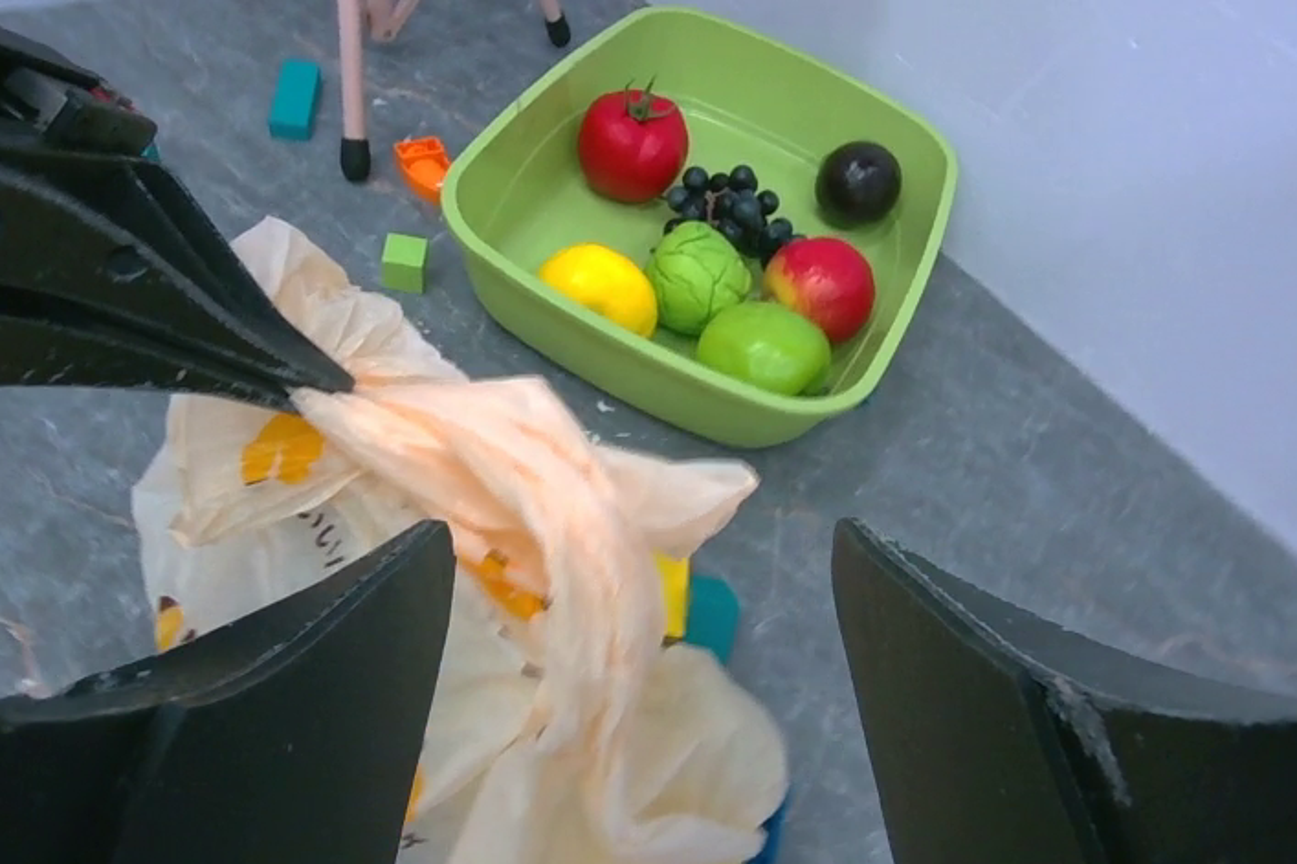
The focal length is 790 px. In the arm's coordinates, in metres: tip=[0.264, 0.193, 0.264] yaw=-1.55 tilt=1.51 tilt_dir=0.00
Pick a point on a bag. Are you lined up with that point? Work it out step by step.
Bag: at (602, 775)
Spot straight below the gripper: (582, 649)
Gap right in the picture ≈ 0.014 m
Gap up in the picture ≈ -0.021 m
Picture right, in the arm's axes = (cos(yaw), sin(yaw)) = (cos(-1.55), sin(-1.55)) = (0.021, -1.000)
Picture up, in the arm's axes = (-sin(yaw), cos(yaw)) = (1.000, 0.021)
Move = gap right · picture right + gap up · picture up = 0.014 · (0.021, -1.000) + (-0.021) · (1.000, 0.021) = (-0.021, -0.014) m
Target = tip + move = (0.264, 0.193) + (-0.021, -0.014) = (0.243, 0.179) m
Length of the move = √((-0.021)² + (-0.014)²) = 0.025 m
Lined up (within 0.02 m)? 0.025 ≥ 0.02, so no
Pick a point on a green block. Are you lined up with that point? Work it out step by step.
Green block: at (402, 246)
Spot straight below the gripper: (582, 649)
Gap right in the picture ≈ -0.096 m
Gap up in the picture ≈ 0.307 m
Picture right, in the arm's axes = (cos(yaw), sin(yaw)) = (cos(-1.55), sin(-1.55)) = (0.021, -1.000)
Picture up, in the arm's axes = (-sin(yaw), cos(yaw)) = (1.000, 0.021)
Move = gap right · picture right + gap up · picture up = -0.096 · (0.021, -1.000) + 0.307 · (1.000, 0.021) = (0.305, 0.102) m
Target = tip + move = (0.264, 0.193) + (0.305, 0.102) = (0.569, 0.295) m
Length of the move = √(0.305² + 0.102²) = 0.322 m
Lined up (within 0.02 m)? 0.322 ≥ 0.02, so no
